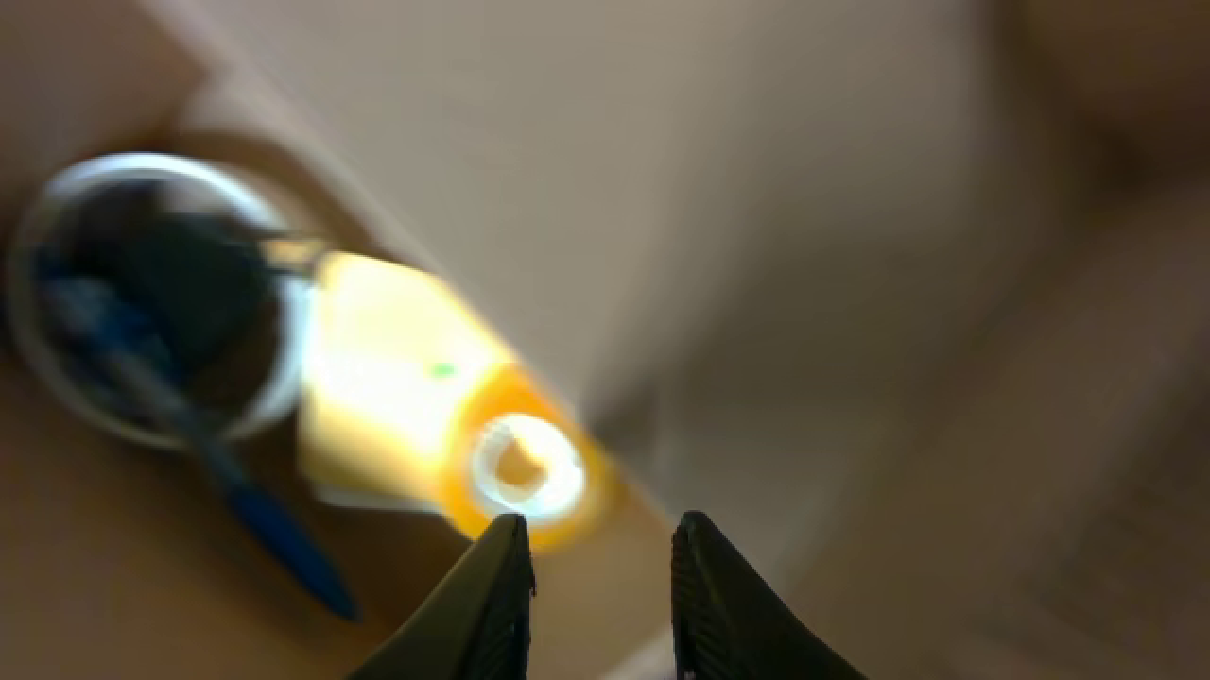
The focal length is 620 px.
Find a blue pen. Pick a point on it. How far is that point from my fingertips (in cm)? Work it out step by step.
Where the fingertips would meet: pixel (598, 562), depth ≈ 9.5 cm
Blue pen: pixel (82, 299), depth ≈ 18.7 cm
Ahead = object depth - fingertip depth = 18.7 - 9.5 = 9.2 cm
Right of the fingertips ≈ -15.9 cm
Down from the fingertips ≈ -4.6 cm
Total distance = √(ahead² + right² + down²) = √(9.2² + (-15.9)² + (-4.6)²) = 18.9 cm
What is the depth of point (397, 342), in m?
0.182
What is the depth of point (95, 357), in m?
0.190
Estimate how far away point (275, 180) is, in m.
0.199
